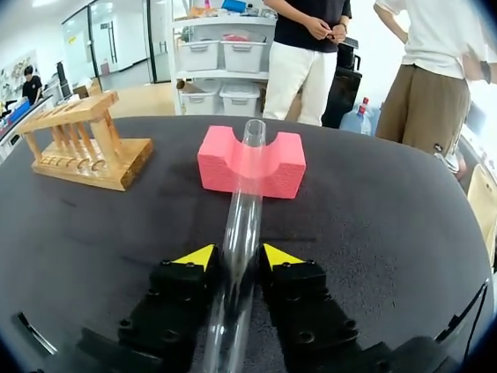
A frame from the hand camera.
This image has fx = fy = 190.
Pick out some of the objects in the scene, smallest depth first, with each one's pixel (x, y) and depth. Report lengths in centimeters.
- pink foam block: [218, 160], 13.6 cm
- white shelf: [233, 19], 89.3 cm
- white plastic storage bin: [240, 56], 105.0 cm
- white plastic storage bin: [195, 55], 108.1 cm
- white shelf: [215, 73], 117.1 cm
- white plastic storage bin: [241, 100], 132.5 cm
- white plastic storage bin: [206, 102], 136.4 cm

